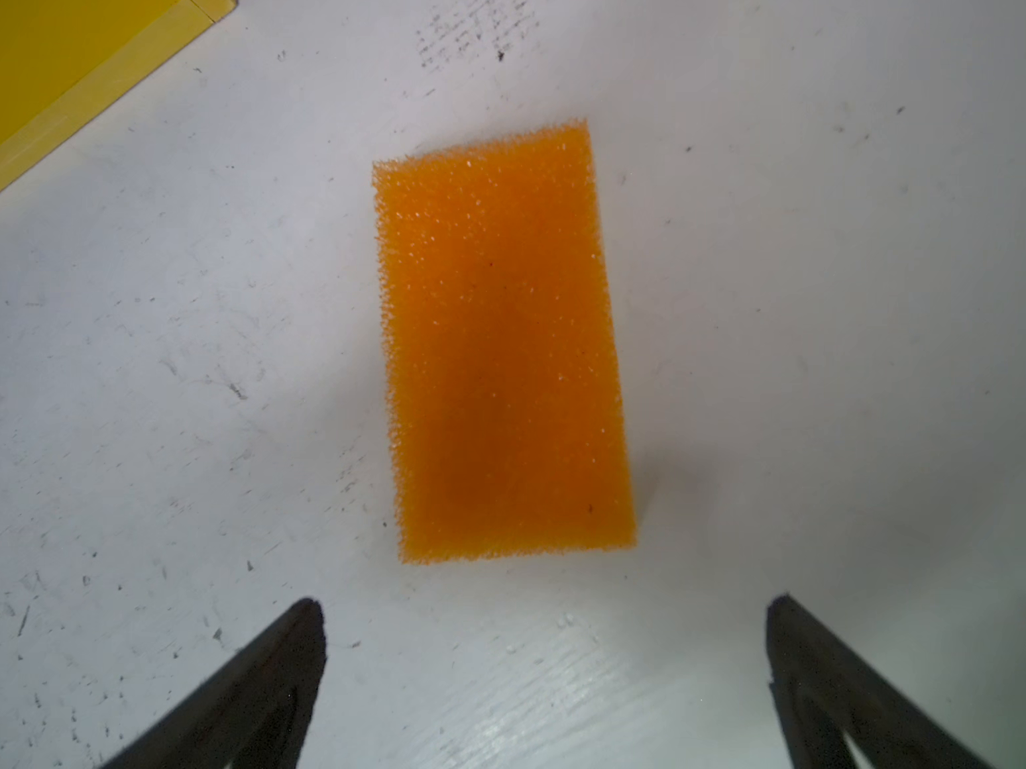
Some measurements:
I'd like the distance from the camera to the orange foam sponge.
5.1 in
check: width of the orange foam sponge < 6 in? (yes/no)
yes
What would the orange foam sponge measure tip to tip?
4.4 in
